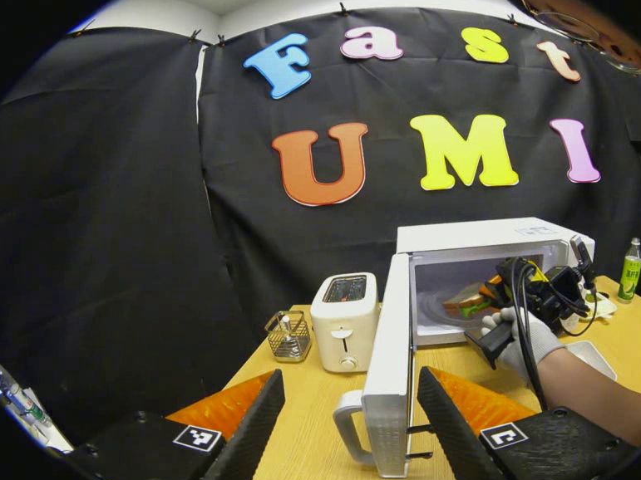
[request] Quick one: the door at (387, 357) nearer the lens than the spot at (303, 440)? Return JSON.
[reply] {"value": true}
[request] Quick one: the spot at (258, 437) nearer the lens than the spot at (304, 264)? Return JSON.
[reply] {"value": true}
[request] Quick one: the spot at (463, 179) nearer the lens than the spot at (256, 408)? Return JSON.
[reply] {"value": false}
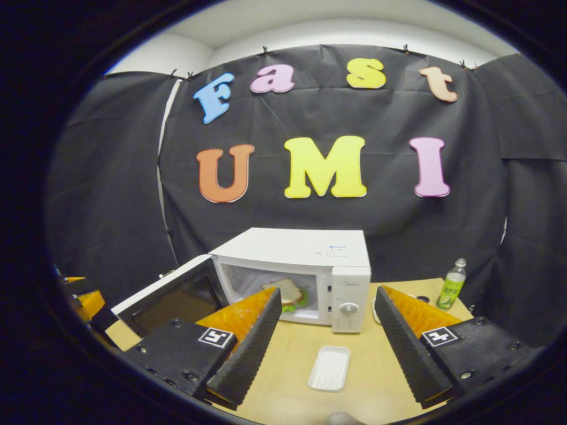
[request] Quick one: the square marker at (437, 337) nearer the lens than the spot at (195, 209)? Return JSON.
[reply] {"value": true}
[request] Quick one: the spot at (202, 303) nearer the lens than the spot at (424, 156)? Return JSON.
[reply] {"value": true}
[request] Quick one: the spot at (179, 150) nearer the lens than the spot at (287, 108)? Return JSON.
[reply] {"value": false}
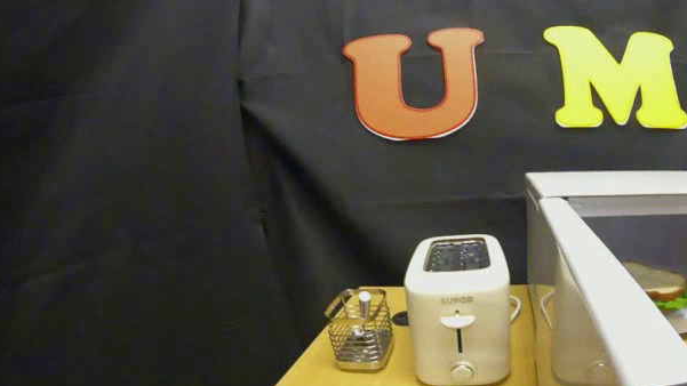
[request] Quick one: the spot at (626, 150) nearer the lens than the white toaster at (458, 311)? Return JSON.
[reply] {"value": false}
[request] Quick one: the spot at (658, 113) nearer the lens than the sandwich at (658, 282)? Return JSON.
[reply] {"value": false}
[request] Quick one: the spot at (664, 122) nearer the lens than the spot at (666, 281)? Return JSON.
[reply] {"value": false}
